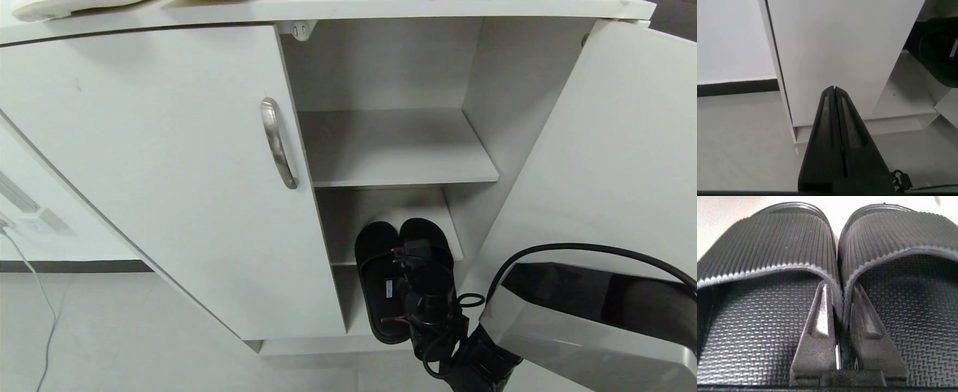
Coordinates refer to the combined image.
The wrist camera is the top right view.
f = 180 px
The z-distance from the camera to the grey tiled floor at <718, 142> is 59.7 centimeters.
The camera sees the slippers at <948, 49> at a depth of 34.4 centimeters.
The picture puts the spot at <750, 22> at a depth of 51.3 centimeters.
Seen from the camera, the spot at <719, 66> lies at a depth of 60.5 centimeters.
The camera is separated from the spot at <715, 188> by 50.9 centimeters.
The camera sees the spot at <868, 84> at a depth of 41.2 centimeters.
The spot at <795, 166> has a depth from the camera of 57.4 centimeters.
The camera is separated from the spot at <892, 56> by 35.6 centimeters.
